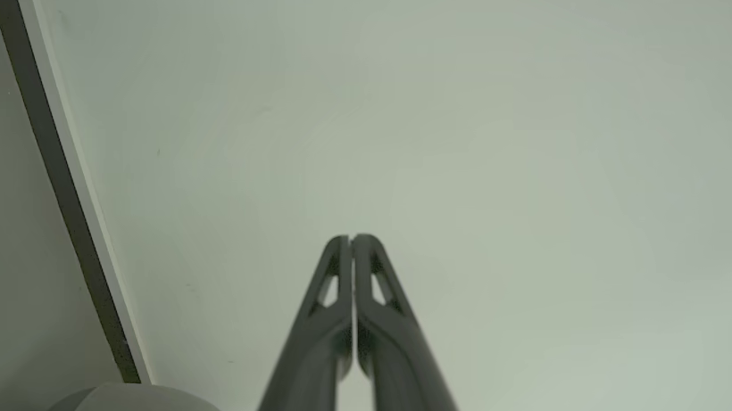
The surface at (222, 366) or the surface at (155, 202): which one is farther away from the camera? The surface at (222, 366)
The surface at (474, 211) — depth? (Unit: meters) Approximately 0.753 metres
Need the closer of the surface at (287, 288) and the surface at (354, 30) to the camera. The surface at (354, 30)
